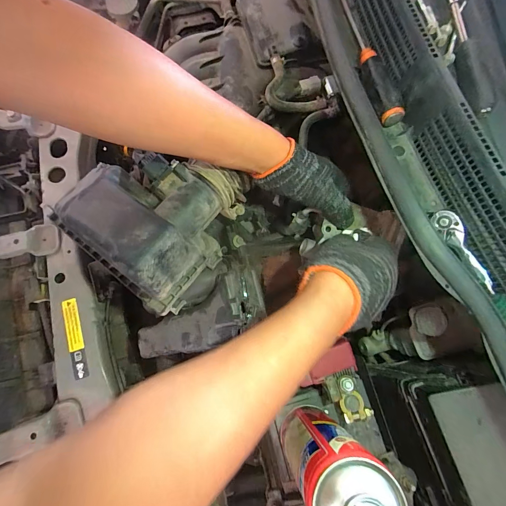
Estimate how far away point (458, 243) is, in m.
0.290
